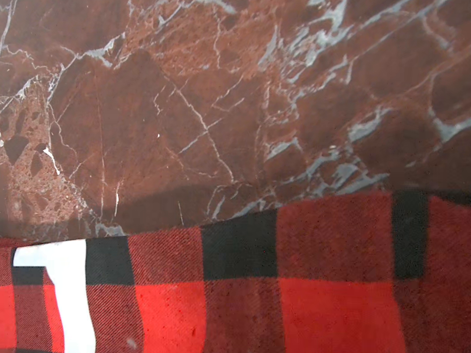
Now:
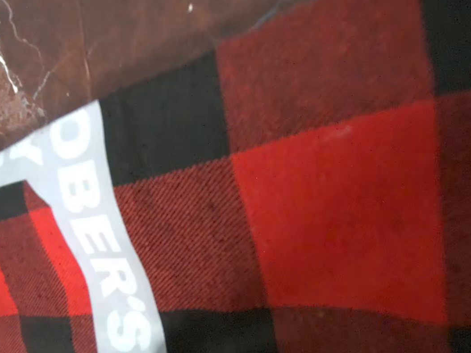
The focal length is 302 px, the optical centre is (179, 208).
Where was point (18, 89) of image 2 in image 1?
[60, 172]
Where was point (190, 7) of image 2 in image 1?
[158, 135]
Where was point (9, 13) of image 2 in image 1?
[59, 130]
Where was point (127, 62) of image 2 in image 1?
[125, 160]
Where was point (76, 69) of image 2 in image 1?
[96, 163]
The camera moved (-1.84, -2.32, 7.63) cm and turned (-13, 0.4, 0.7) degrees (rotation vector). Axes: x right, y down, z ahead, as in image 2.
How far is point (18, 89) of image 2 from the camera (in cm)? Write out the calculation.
In image 1: (60, 172)
Lens distortion: small, but non-square pixels can throw off triangulation
Depth by eye: about 13.5 cm
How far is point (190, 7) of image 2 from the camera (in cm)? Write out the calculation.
In image 1: (158, 135)
Lens distortion: small, but non-square pixels can throw off triangulation
Depth by eye: about 9.4 cm
